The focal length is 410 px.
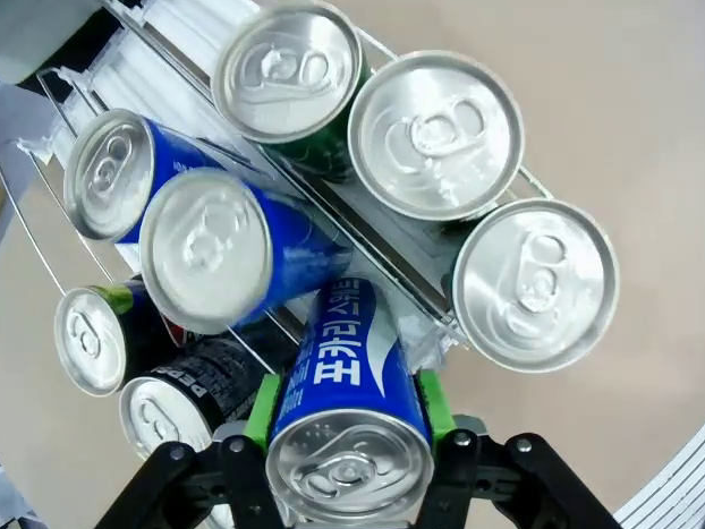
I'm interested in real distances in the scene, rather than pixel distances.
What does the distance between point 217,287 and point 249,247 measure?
0.62 inches

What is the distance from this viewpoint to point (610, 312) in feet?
0.35

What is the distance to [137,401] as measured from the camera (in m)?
0.15

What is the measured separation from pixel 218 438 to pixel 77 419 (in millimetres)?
330

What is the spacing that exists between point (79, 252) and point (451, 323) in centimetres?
31.0

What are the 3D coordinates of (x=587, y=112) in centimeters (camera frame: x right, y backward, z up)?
(16.0, -23.2, 10.3)

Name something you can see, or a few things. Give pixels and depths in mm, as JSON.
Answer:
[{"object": "blue can", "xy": [347, 414], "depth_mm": 100}]

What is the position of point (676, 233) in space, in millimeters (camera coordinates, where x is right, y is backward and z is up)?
(231, -225, 22)

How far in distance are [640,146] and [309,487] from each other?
0.938ft

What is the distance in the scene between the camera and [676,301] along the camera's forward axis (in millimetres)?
228

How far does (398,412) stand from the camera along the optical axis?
0.10 metres

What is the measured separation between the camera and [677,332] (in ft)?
0.75

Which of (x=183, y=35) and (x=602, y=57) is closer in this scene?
(x=602, y=57)

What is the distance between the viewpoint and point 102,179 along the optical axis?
0.421ft

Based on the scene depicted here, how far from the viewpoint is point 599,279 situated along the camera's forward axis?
109 millimetres

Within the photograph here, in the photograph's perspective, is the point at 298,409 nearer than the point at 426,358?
Yes

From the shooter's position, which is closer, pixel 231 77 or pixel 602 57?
pixel 231 77

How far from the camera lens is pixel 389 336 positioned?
15.2 centimetres
